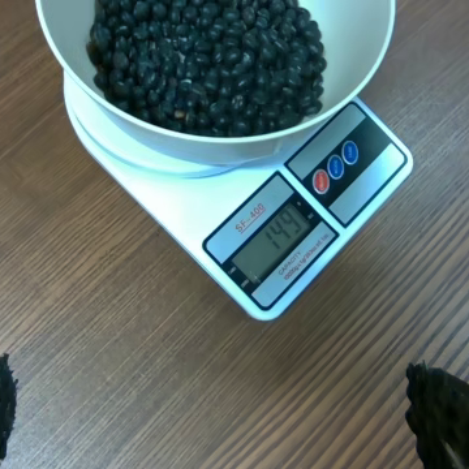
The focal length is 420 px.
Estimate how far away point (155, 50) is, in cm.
23.6
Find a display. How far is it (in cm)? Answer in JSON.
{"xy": [267, 248], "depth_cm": 25.3}
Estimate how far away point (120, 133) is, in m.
0.241
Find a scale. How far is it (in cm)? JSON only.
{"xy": [265, 216], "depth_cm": 25.6}
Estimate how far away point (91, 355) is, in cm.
25.1
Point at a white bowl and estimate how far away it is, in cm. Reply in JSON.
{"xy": [355, 20], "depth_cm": 22.7}
